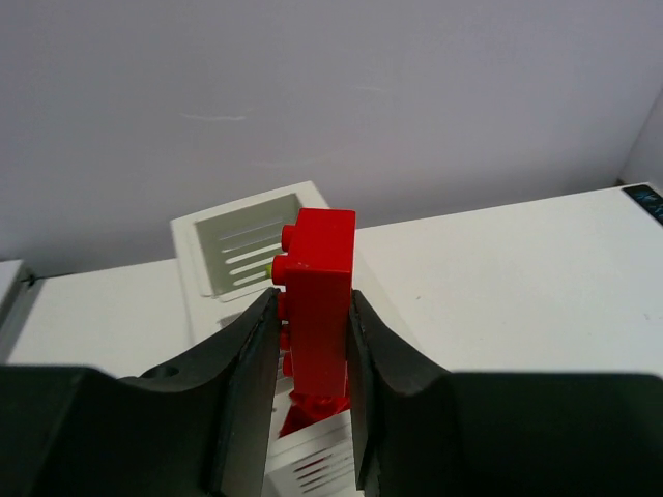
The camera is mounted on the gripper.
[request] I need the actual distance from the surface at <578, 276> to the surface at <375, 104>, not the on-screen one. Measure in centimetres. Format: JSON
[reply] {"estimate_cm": 25.8}
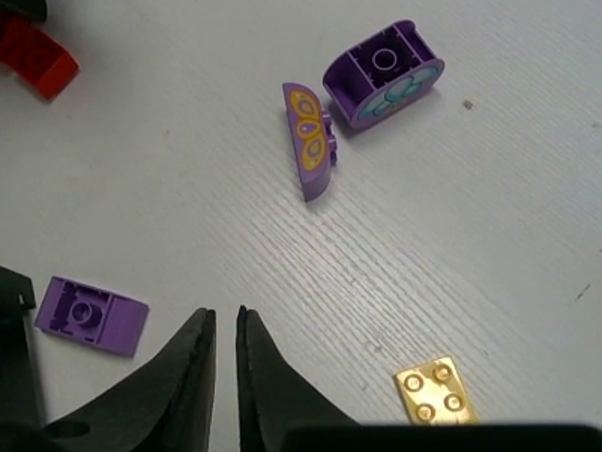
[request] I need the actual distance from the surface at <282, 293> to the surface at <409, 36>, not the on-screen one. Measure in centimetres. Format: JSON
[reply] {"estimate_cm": 16.8}
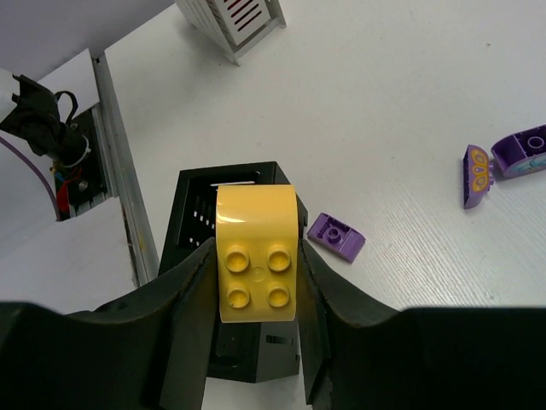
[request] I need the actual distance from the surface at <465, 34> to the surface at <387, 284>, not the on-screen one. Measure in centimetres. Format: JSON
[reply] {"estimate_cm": 36.0}
